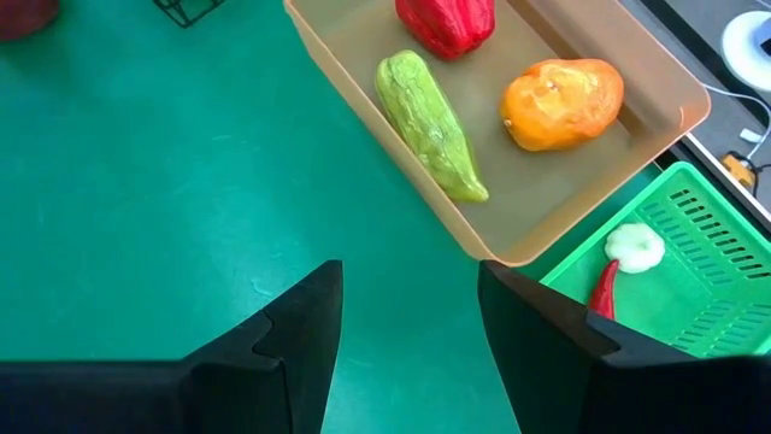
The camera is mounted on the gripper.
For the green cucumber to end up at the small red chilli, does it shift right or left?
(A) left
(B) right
(B)
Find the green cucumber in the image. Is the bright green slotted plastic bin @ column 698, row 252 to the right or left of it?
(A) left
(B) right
(B)
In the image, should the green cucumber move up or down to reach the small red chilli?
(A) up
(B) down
(B)
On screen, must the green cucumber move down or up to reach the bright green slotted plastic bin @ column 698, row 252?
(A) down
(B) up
(A)
